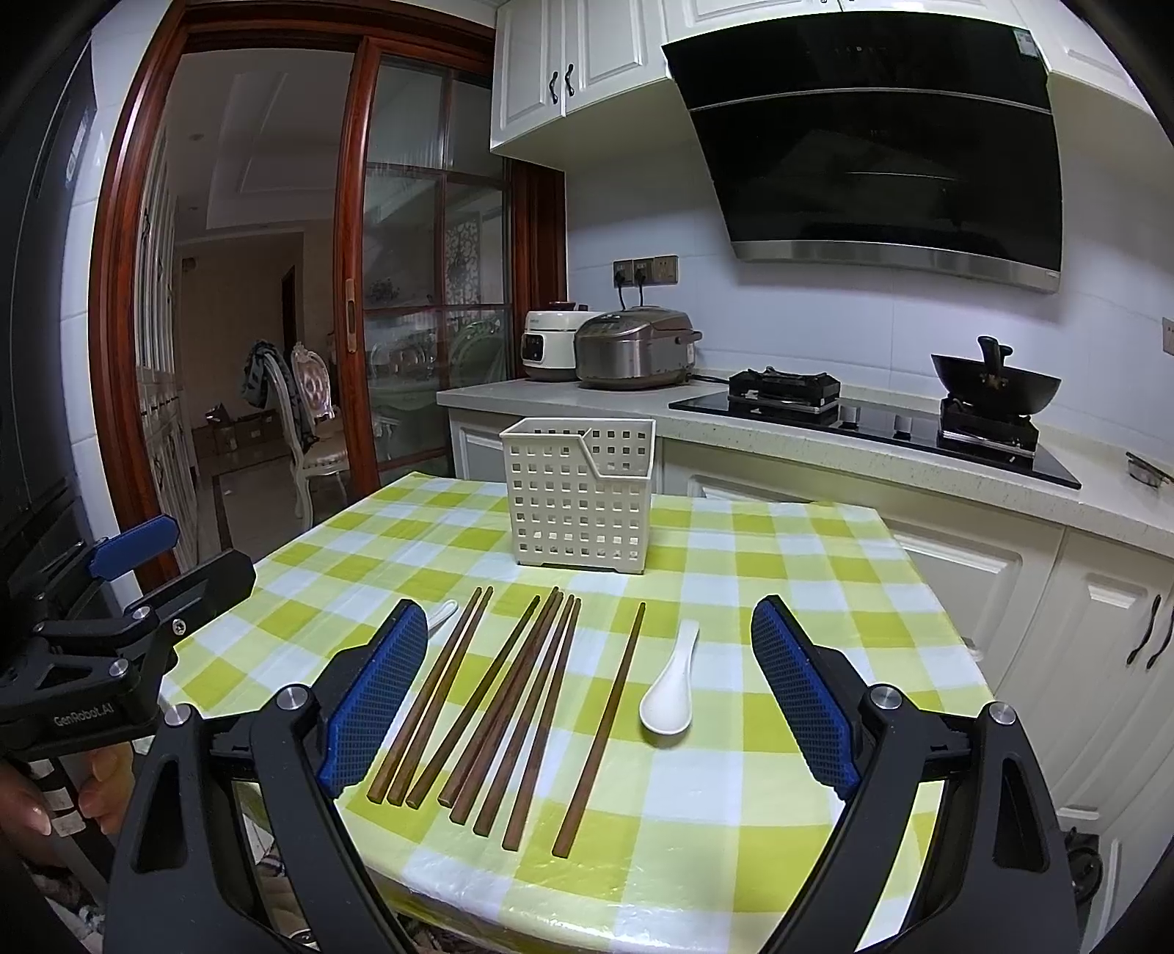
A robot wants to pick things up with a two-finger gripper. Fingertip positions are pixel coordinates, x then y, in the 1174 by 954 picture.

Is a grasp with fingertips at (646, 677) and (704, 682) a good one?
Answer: Yes

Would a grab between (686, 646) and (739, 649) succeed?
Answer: No

